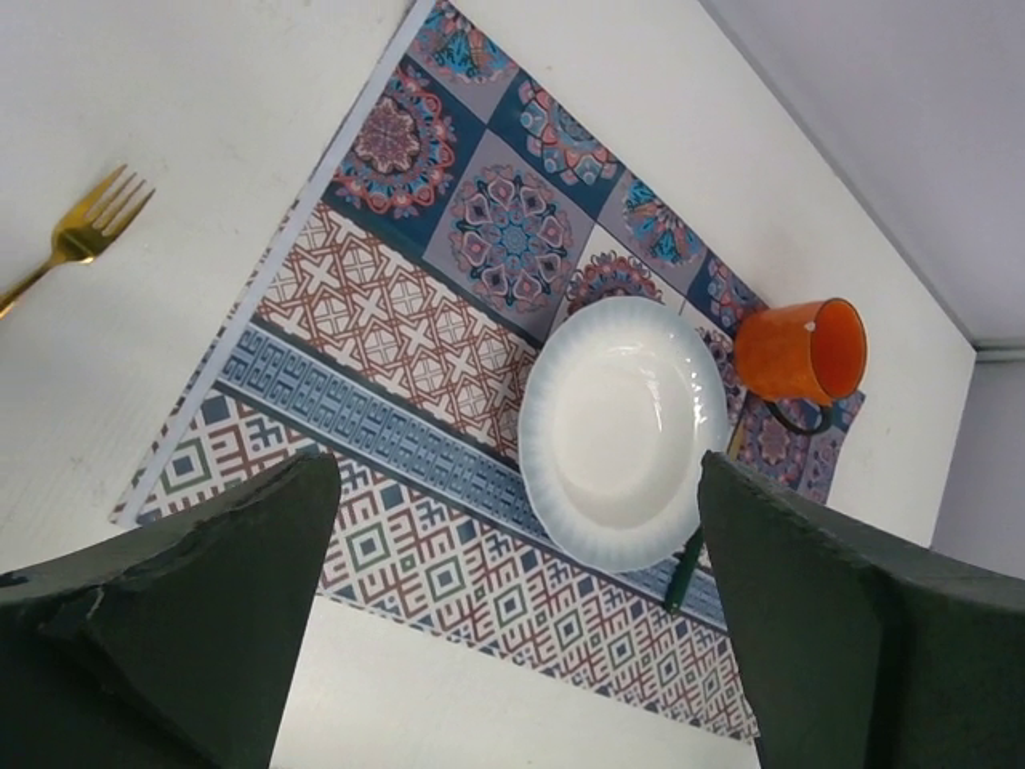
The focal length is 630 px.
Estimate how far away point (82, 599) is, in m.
0.065
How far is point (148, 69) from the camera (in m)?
0.344
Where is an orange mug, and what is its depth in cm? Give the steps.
Location: (798, 351)
Endpoints: (742, 380), (865, 359)
Apparent span = √((865 - 742)² + (380 - 359)²) = 125 px
True span ≈ 11.0 cm
Depth = focal length × true span / apparent span = 630 × 11.0 / 125 = 55.4 cm
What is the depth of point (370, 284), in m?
0.412
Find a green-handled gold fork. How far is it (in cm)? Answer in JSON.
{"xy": [101, 215], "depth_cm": 33.1}
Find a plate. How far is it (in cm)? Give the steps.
Location: (625, 401)
Endpoints: (575, 559), (664, 308)
Apparent span = √((664 - 575)² + (559 - 308)²) = 266 px
True span ≈ 20.5 cm
Depth = focal length × true span / apparent span = 630 × 20.5 / 266 = 48.6 cm
